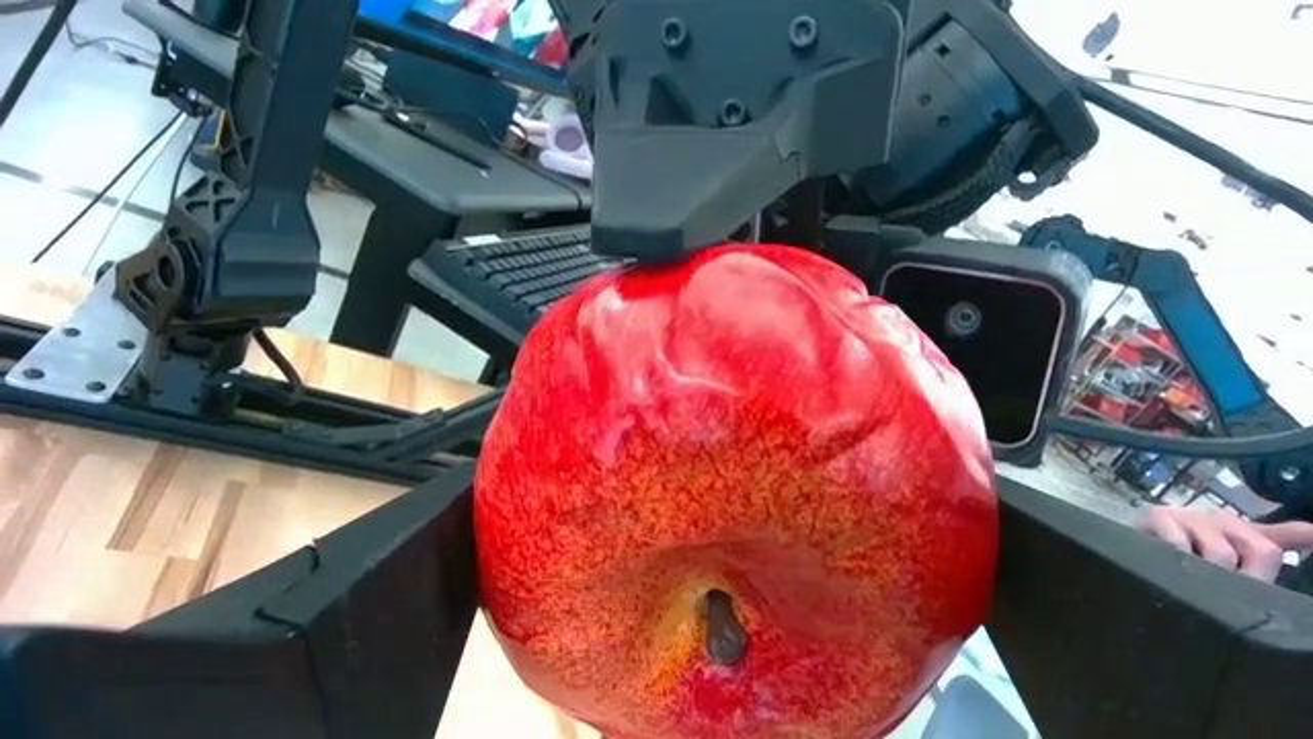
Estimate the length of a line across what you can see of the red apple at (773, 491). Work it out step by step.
True span ≈ 6.7 cm
Edge pixels: (476, 491), (993, 491)
Apparent span = 993 − 476 = 517 px
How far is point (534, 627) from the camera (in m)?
0.085
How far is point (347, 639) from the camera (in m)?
0.066
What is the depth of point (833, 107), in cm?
12.0
